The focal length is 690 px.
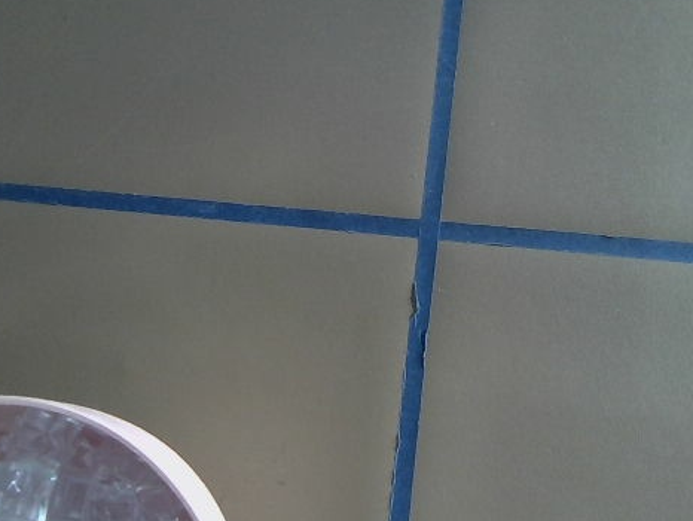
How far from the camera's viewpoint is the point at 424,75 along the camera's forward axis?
1.213ft

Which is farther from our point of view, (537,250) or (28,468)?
(537,250)

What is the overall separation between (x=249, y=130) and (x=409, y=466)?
0.654ft

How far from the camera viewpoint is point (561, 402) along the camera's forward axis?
1.146ft

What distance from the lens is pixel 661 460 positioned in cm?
34.2

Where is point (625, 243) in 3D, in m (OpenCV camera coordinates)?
(0.142, -0.009, 0.351)

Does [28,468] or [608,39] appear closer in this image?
[28,468]

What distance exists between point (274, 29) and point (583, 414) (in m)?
0.263

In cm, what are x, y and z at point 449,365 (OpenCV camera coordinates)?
(5.3, 5.4, 35.7)

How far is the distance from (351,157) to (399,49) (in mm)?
64

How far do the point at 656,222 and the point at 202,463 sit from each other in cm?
26.7

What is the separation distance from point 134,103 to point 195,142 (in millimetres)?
43

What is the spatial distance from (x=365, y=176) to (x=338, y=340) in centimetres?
8.9

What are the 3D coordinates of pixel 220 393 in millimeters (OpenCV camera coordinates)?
(-68, 72, 369)

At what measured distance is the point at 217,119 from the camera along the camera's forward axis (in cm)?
38.2

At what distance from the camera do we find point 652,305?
34.8cm

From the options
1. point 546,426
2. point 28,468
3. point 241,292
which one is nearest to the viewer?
point 28,468

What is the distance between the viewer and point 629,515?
34.2cm

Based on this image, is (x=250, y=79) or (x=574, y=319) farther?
(x=250, y=79)

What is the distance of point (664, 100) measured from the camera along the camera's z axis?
0.354 m

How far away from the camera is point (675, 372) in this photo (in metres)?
0.344

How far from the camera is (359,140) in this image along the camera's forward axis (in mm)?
371

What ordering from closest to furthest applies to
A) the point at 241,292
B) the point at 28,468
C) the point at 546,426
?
the point at 28,468 → the point at 546,426 → the point at 241,292
